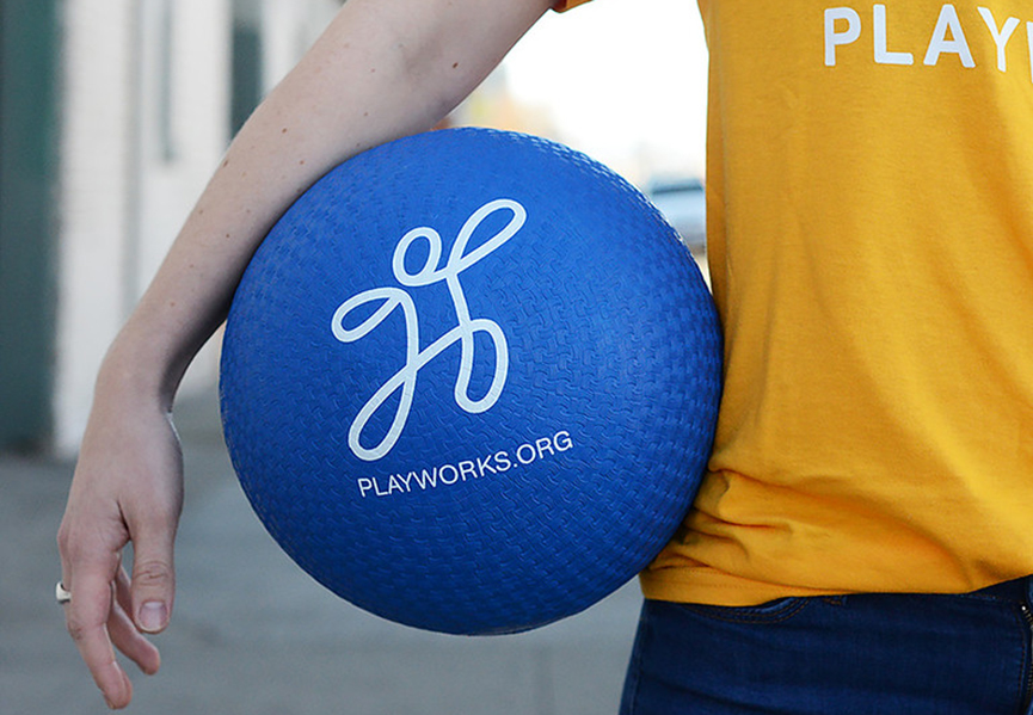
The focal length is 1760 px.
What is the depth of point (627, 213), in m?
0.93
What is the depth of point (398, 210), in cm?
89.3
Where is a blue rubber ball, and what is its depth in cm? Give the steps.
Location: (471, 380)
Edge pixels: (446, 630), (496, 133)
Apparent size = √((496 − 446)² + (630 − 133)²) = 500 px
Actual size ≈ 25.0 cm
Distance from the camera = focal length × actual size ÷ apparent size = 1760 × 25.0 ÷ 500 = 88.0 cm
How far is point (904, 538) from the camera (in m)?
0.83
